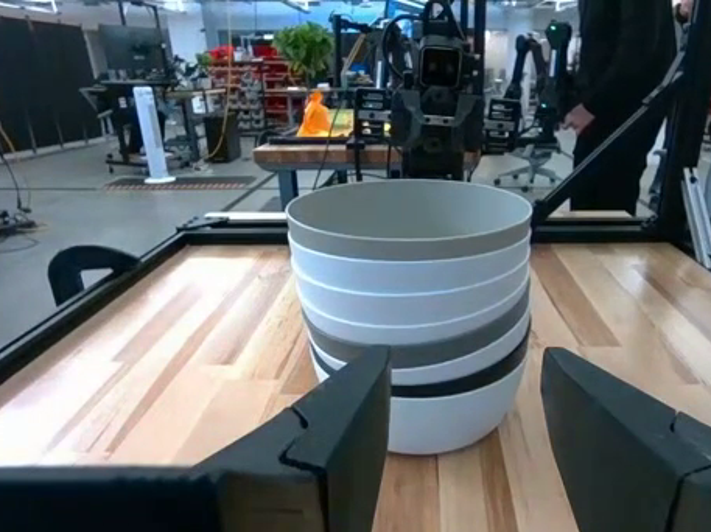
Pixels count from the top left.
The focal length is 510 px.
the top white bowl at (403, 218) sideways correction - 3.1 centimetres left.
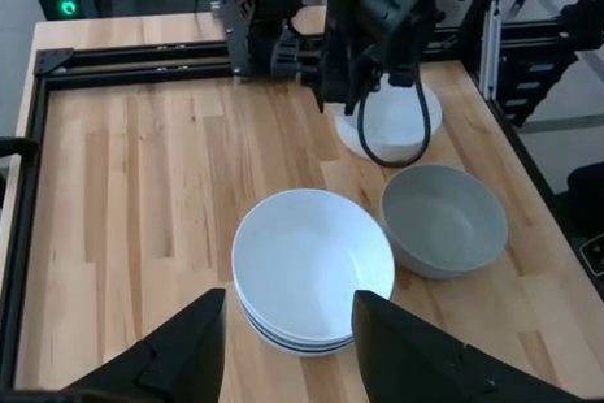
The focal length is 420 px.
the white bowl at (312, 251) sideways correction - 4.2 centimetres right.
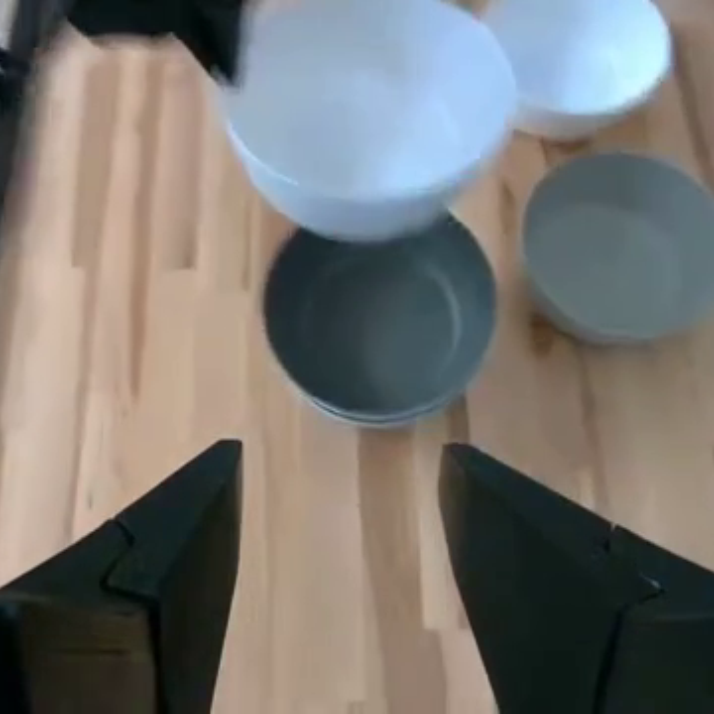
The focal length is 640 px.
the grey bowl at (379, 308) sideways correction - 5.5 centimetres right.
